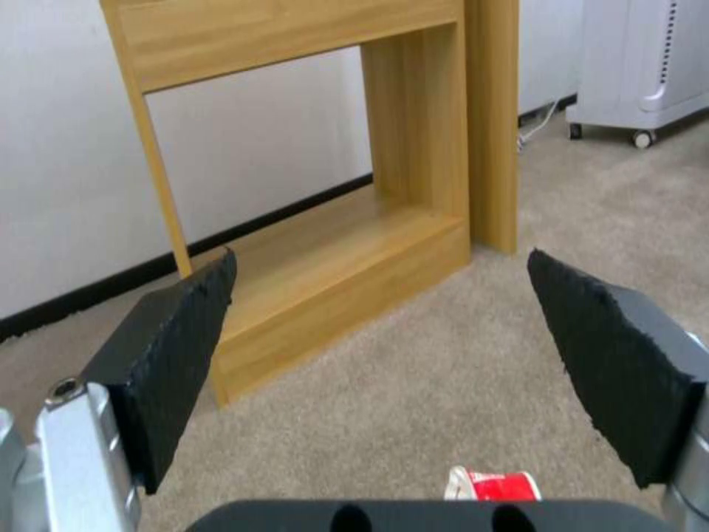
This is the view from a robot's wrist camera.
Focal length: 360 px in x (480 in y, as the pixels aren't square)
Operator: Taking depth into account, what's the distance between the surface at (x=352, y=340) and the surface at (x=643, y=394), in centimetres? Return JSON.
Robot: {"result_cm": 62.8}
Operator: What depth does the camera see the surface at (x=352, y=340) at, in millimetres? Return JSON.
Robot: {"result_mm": 696}
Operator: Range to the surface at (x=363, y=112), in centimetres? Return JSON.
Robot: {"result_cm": 130.5}
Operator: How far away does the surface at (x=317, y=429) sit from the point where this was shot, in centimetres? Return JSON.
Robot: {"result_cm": 54.4}
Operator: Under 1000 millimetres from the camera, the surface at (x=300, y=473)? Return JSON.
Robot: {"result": true}
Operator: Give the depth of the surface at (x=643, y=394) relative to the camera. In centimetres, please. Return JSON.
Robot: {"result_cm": 7.8}
